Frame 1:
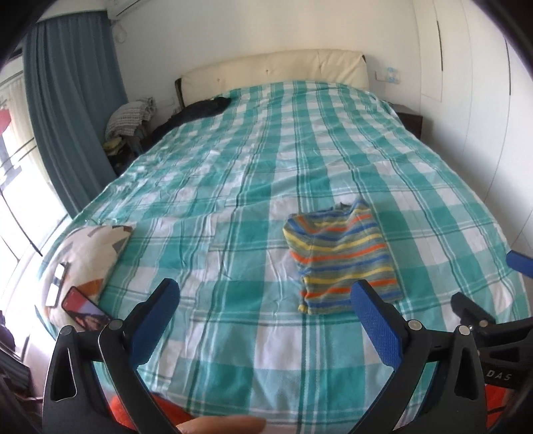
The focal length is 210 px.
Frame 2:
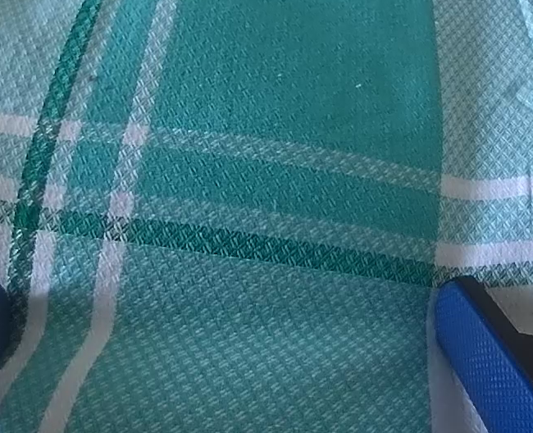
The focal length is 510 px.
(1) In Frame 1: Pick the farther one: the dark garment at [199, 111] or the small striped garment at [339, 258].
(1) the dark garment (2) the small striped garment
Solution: (1) the dark garment
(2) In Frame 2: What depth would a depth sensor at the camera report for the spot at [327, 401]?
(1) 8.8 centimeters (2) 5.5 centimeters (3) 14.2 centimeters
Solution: (1) 8.8 centimeters
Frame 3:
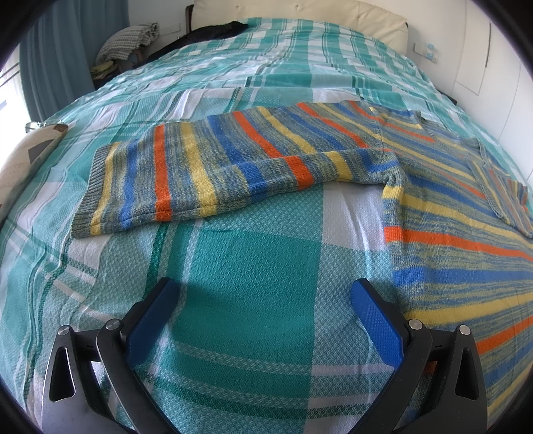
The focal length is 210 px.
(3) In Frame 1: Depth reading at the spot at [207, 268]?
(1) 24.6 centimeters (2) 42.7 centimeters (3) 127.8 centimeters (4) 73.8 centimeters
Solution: (2) 42.7 centimeters
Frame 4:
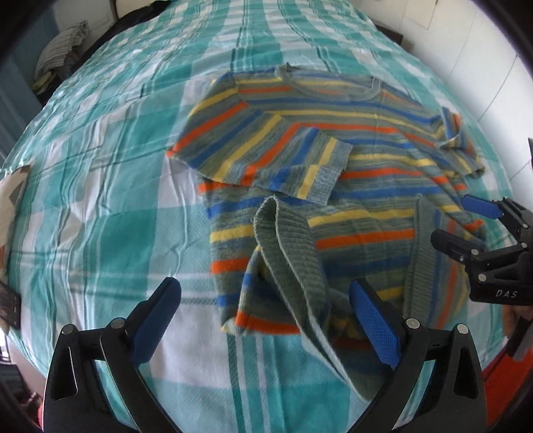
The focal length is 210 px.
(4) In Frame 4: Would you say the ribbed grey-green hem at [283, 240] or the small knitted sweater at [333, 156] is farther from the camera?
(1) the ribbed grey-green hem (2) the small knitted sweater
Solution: (2) the small knitted sweater
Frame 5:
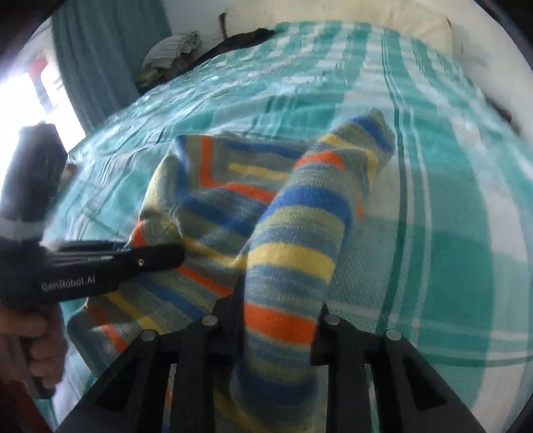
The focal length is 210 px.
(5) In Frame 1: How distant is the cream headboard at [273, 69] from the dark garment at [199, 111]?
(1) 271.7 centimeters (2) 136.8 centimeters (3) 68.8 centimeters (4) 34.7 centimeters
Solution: (3) 68.8 centimeters
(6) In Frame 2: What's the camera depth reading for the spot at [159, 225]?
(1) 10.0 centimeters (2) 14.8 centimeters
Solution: (1) 10.0 centimeters
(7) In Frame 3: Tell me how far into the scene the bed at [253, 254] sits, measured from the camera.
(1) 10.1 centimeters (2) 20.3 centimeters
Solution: (1) 10.1 centimeters
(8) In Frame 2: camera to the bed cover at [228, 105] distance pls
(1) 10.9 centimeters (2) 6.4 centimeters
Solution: (1) 10.9 centimeters
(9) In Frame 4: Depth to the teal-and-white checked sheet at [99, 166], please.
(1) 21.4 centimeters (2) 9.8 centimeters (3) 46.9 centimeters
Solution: (1) 21.4 centimeters
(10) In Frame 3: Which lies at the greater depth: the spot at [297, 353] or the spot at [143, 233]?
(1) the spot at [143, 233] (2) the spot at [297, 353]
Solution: (1) the spot at [143, 233]
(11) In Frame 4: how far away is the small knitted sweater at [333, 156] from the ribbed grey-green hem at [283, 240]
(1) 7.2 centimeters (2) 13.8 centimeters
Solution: (2) 13.8 centimeters
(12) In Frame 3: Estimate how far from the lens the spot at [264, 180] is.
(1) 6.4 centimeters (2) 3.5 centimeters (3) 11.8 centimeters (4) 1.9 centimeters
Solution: (3) 11.8 centimeters
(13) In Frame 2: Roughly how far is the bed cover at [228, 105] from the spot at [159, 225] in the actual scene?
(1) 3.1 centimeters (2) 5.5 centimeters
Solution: (1) 3.1 centimeters
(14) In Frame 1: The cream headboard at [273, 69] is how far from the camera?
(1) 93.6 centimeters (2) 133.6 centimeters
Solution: (2) 133.6 centimeters
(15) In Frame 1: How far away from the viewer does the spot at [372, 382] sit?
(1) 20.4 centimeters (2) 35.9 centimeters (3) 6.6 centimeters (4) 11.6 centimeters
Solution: (1) 20.4 centimeters
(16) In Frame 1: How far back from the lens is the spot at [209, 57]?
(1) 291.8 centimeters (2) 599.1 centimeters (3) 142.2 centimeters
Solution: (3) 142.2 centimeters
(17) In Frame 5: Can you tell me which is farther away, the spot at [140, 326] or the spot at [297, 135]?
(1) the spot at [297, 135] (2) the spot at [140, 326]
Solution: (1) the spot at [297, 135]
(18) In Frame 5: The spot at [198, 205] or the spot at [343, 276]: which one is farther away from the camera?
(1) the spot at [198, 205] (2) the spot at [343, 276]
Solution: (1) the spot at [198, 205]
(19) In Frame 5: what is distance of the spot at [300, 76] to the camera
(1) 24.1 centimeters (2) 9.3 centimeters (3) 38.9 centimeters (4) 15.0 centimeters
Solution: (3) 38.9 centimeters
